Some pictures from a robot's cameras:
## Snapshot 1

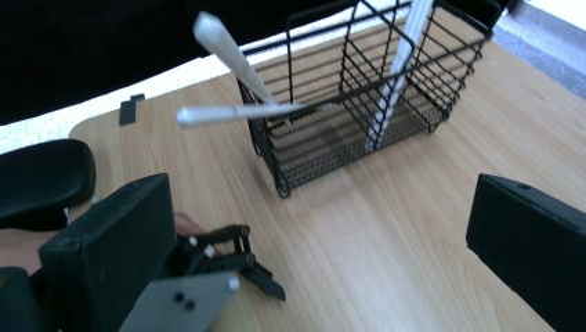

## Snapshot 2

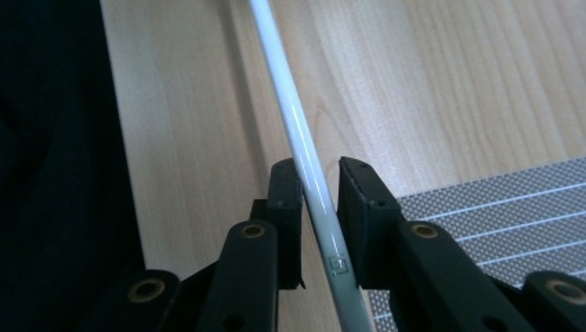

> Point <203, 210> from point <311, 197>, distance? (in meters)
0.074
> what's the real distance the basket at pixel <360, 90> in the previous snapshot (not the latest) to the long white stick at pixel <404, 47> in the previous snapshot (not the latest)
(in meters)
0.090
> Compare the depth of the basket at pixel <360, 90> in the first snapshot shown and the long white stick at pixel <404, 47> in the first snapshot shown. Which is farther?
long white stick
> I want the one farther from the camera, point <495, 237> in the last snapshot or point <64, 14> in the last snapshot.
point <64, 14> in the last snapshot
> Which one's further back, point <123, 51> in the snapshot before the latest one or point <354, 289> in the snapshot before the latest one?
point <123, 51> in the snapshot before the latest one
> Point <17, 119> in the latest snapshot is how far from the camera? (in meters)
0.161
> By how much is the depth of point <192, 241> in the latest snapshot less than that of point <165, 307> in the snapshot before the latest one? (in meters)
0.026
